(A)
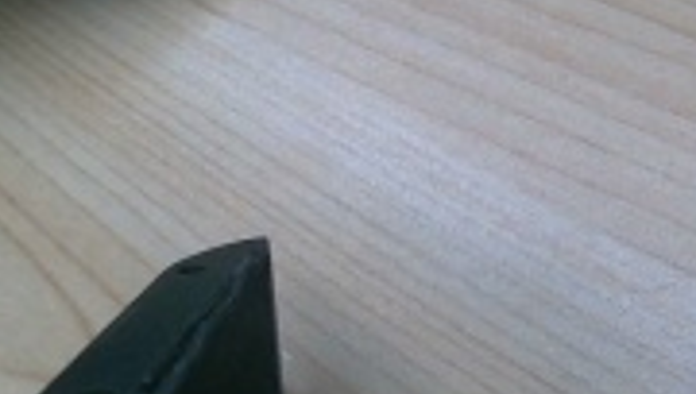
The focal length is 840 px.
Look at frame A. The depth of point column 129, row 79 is 15.7 cm.
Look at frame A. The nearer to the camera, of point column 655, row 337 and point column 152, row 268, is point column 655, row 337.
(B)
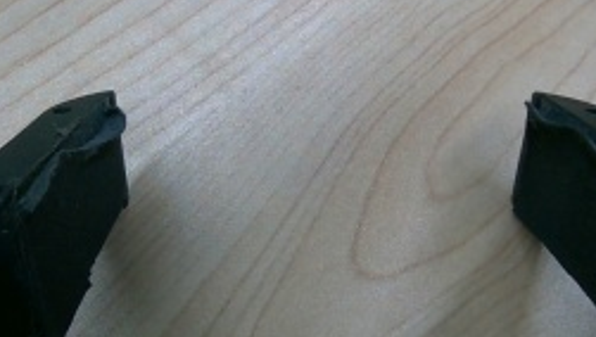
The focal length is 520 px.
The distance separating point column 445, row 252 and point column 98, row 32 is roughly 8.9 cm.
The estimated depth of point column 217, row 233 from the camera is 10.0 cm.
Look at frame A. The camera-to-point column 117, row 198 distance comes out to 14.7 cm.
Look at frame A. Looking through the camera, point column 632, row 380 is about 11.7 cm away.
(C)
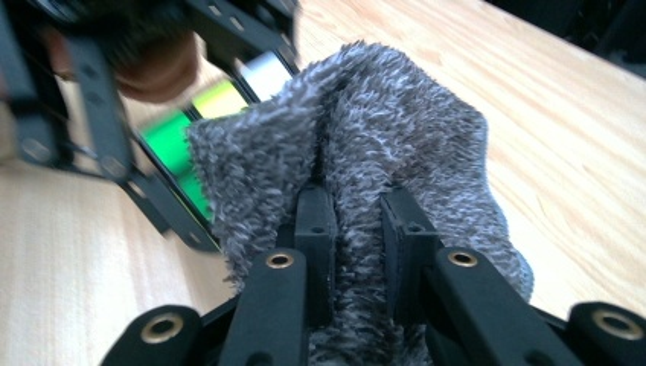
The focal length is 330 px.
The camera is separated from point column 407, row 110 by 10.1 cm.
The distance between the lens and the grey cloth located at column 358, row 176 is 9.2 cm.
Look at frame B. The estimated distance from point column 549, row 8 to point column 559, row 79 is 2.0 cm.
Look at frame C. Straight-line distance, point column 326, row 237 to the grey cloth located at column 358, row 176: 2.5 cm.
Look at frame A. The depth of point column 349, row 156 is 14.3 cm.
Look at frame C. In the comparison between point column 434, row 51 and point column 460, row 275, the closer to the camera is point column 460, row 275.
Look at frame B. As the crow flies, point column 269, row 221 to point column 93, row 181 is 3.5 cm.
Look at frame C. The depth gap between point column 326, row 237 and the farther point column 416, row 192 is 2.9 cm.
